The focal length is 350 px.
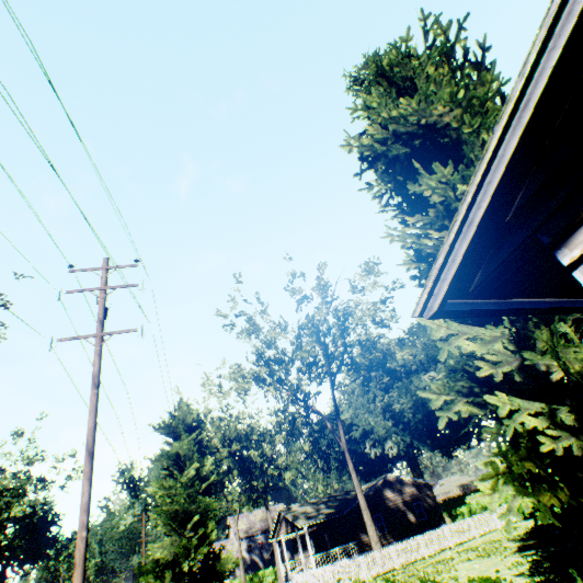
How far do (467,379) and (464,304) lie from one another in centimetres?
607

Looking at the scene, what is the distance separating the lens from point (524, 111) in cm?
286

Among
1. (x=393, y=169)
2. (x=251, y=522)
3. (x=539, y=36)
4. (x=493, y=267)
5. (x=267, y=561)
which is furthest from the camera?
(x=251, y=522)

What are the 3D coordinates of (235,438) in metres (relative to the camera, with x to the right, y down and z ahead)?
(-8.23, 21.94, 51.98)

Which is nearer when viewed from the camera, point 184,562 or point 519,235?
point 519,235

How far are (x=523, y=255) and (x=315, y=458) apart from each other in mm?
60366

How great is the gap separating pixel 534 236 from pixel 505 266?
17.1 inches

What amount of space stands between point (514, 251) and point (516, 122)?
1211mm

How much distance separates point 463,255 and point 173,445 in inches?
1246

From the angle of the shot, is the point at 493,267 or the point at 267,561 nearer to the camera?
the point at 493,267

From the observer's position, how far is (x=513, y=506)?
7.80 meters

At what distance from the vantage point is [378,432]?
43.5 meters

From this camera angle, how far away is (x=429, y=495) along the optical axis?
36.6 m

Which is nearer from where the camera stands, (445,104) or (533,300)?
(533,300)

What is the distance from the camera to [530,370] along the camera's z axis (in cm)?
759

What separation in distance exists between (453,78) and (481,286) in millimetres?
11301

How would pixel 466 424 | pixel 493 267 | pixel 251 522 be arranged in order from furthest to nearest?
pixel 251 522, pixel 466 424, pixel 493 267

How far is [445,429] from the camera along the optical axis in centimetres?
4329

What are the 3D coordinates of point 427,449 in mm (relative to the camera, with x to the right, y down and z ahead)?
(17164, 19852, 42954)

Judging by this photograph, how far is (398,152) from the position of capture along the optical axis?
12657mm

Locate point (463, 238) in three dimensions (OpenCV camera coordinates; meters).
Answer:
(1.71, -0.52, 3.43)

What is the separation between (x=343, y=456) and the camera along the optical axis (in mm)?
50119

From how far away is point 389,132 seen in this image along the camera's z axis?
11.9m
